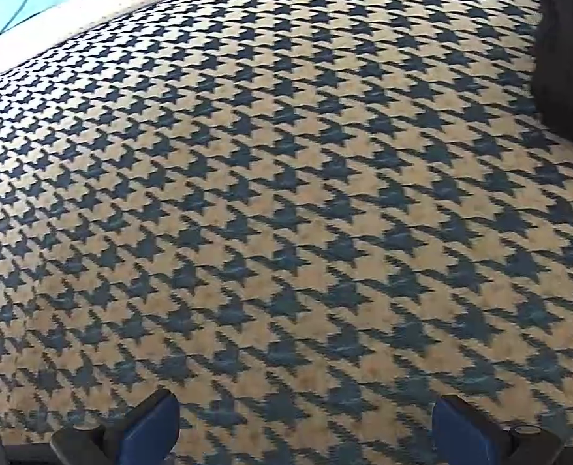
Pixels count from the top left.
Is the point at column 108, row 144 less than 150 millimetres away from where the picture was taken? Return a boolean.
false
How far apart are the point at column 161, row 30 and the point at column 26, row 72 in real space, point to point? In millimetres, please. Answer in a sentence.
The direct distance between the point at column 161, row 30 and the point at column 26, row 72 works out to 160 millimetres.
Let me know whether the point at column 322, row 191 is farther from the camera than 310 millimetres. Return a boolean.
false
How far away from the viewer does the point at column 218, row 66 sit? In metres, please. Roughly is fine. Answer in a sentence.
The depth of the point at column 218, row 66 is 0.31 metres.
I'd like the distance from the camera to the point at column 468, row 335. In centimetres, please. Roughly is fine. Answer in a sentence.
The distance from the camera to the point at column 468, row 335 is 17 centimetres.
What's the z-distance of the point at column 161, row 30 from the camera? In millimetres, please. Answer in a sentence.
Relative to the camera, the point at column 161, row 30 sits at a depth of 358 millimetres.
